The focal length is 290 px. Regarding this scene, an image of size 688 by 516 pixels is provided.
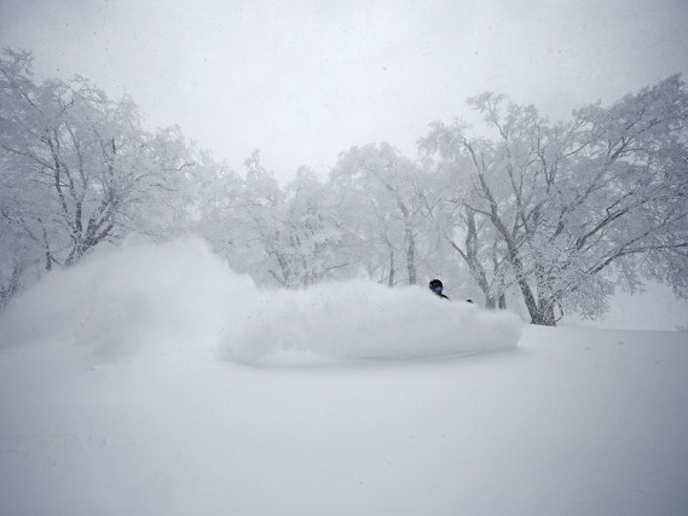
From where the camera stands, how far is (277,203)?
651 inches

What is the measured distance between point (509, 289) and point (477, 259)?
3239mm

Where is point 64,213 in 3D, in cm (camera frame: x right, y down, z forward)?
(-1013, -162, 1017)

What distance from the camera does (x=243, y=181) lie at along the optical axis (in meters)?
16.7

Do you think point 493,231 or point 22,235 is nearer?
point 22,235

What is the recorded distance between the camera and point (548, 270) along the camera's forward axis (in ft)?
33.0

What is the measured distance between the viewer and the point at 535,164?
13.5 meters

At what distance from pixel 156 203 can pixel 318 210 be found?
7730 mm

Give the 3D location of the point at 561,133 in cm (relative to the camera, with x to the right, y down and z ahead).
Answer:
(884, -508, 1223)

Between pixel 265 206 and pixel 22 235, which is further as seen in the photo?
pixel 265 206

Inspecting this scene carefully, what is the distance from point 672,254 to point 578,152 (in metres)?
4.76

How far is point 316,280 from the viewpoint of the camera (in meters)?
16.0

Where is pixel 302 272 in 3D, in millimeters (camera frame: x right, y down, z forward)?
(-2204, 762, 15287)

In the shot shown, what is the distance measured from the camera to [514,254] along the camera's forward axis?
1155cm

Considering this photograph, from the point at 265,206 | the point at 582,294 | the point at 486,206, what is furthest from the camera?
the point at 265,206

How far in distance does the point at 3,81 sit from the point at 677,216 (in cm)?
2203

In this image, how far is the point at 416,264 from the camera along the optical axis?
17.7 m

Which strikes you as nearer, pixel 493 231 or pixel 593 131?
pixel 593 131

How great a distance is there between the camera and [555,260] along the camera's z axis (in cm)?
997

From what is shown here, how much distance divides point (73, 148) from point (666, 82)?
21.1 m

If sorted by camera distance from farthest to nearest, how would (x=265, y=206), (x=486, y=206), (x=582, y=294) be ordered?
(x=265, y=206) → (x=486, y=206) → (x=582, y=294)

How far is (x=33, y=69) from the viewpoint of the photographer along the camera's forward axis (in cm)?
994

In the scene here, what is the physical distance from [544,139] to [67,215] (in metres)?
19.0
